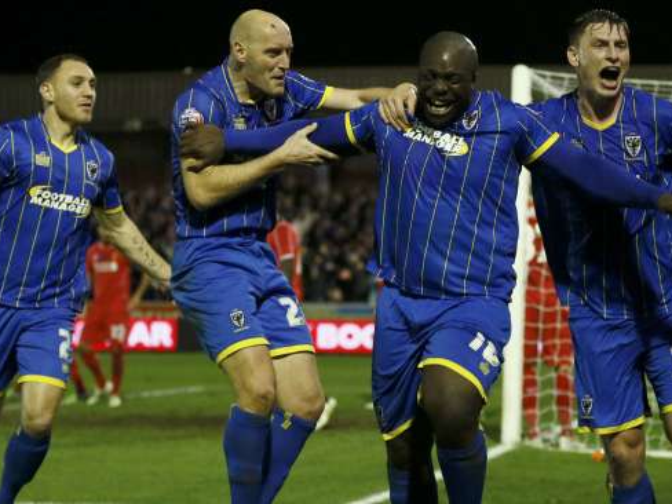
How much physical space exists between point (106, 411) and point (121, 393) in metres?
2.19

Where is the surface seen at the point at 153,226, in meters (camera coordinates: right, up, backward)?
(-4.27, 0.60, -32.56)

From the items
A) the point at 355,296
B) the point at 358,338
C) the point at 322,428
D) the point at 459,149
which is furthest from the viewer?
the point at 355,296

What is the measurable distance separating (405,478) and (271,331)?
0.83 m

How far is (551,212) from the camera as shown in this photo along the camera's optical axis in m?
5.79

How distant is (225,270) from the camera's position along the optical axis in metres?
5.67

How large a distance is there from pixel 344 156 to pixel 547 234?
100 cm

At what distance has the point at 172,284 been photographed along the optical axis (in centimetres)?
590

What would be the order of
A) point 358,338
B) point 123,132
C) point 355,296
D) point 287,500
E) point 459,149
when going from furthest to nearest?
point 123,132 → point 355,296 → point 358,338 → point 287,500 → point 459,149

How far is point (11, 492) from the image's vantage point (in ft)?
20.9

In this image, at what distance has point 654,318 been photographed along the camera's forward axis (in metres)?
5.74

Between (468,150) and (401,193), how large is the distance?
310 millimetres

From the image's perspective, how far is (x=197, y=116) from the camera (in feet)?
18.6

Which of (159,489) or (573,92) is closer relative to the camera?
(573,92)

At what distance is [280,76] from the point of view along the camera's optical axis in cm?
583

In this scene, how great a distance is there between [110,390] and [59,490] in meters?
7.18

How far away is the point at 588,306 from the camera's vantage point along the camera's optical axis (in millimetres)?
5810

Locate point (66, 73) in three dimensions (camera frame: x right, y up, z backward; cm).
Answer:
(-134, 89, -690)

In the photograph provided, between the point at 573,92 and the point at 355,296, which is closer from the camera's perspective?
the point at 573,92

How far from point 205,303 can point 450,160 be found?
119 centimetres

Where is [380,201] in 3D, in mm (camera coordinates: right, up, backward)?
(175, 196, -5445)

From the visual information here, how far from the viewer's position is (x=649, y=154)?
224 inches

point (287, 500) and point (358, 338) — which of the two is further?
point (358, 338)
